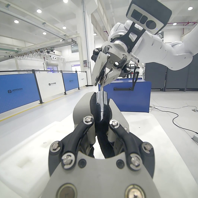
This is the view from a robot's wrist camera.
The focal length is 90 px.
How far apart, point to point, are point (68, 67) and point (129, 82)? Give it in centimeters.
Estimated: 667.1 cm.
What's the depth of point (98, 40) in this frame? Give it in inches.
Close to 267.6 in.
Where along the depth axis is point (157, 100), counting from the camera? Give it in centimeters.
Approximately 261.0 cm.
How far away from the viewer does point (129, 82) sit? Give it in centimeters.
About 66.9 cm.
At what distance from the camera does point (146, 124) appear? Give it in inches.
It's roughly 18.6 in from the lens.
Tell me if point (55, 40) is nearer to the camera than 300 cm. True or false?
false
